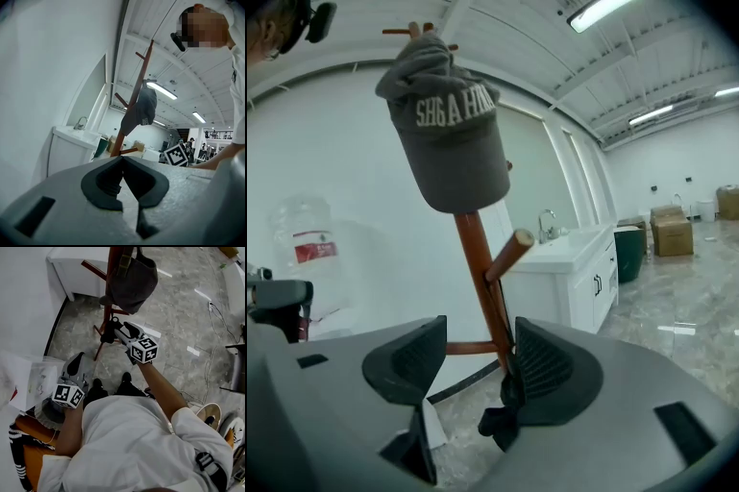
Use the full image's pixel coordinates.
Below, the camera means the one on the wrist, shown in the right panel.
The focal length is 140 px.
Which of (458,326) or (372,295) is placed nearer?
(372,295)

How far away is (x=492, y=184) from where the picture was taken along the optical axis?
0.158 meters

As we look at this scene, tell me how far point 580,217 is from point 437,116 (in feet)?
8.082

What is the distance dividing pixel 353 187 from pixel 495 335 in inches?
35.40

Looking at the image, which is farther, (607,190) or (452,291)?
(607,190)

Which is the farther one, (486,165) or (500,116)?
(500,116)

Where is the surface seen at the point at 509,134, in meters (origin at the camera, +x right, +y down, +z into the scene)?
(0.212, -1.231, 1.389)

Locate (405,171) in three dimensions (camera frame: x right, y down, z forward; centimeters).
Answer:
(-49.0, -42.8, 68.0)

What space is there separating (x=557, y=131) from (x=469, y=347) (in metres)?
2.873

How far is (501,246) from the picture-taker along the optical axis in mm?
1001

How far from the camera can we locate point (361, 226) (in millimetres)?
542

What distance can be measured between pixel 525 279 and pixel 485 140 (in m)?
0.735

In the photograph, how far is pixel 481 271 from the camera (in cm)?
17.1

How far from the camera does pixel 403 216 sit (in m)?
0.668

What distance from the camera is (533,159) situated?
61.50 inches

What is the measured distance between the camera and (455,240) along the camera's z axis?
32.47 inches

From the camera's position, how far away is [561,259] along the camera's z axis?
59.2 centimetres
